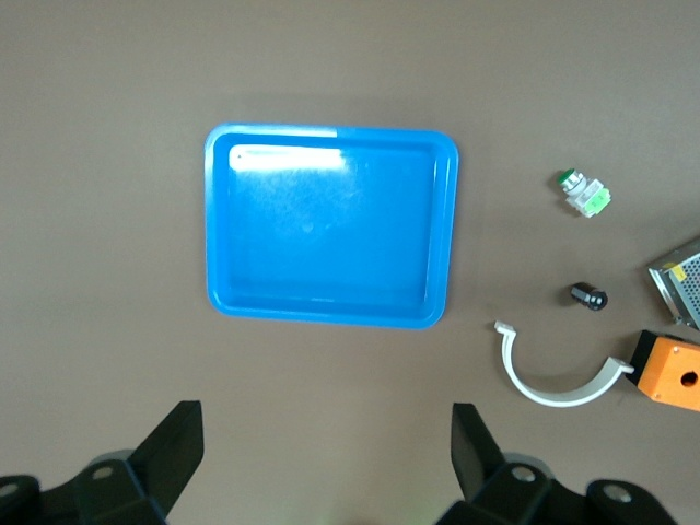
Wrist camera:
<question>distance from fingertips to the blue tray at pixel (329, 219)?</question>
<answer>The blue tray at pixel (329, 219) is 447 millimeters away.</answer>
